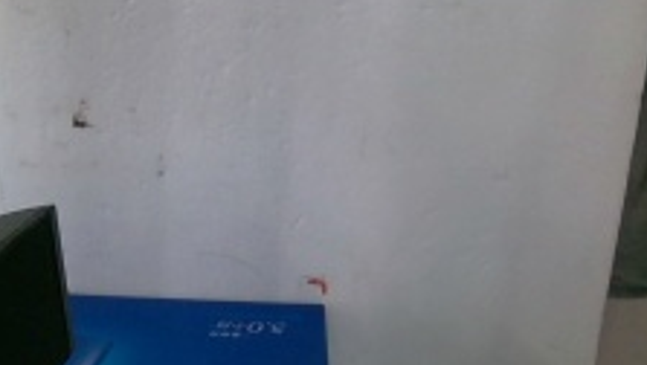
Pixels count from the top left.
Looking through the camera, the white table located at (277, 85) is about 284 millimeters away.
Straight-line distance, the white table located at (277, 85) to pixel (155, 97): 55 millimeters.
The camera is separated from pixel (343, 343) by 313 millimeters.
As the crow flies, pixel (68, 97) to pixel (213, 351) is 131 millimeters.
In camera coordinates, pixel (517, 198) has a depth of 300 millimeters.
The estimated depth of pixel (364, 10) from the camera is 278 millimeters.
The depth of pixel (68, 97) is 282 millimeters.
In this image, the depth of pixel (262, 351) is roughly 258 millimeters.
